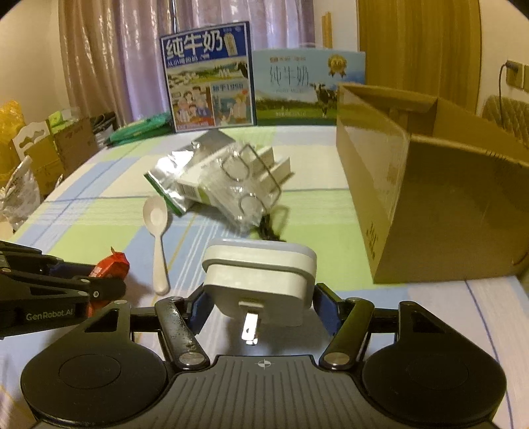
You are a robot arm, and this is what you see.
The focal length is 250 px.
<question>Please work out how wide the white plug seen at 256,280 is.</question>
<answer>About 52 mm, judging by the image.</answer>
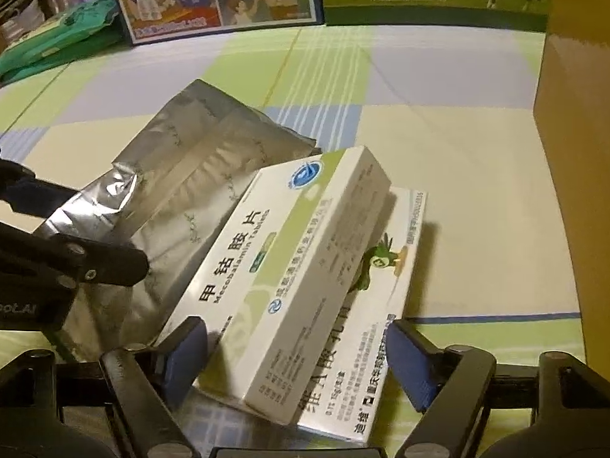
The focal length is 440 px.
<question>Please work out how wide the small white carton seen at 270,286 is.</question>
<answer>About 62 mm, judging by the image.</answer>
